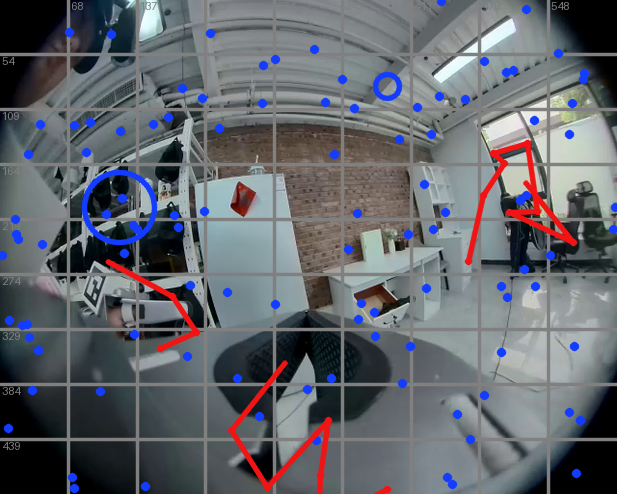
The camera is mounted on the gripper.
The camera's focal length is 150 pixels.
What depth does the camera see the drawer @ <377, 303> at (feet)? The depth is 3.5 ft.
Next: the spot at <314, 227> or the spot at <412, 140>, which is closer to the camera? The spot at <314, 227> is closest.
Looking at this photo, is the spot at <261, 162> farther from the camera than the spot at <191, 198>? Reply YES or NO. YES
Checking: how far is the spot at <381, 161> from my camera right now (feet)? Around 6.2 ft.
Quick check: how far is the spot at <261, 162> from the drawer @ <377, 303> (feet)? ~5.8 ft
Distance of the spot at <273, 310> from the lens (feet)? Close to 2.6 ft.
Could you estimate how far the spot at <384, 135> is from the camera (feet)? Estimated at 6.5 ft.
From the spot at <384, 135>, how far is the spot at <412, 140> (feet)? Somewhere around 2.6 ft.
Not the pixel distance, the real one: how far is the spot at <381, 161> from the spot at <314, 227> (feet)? approx 4.9 ft
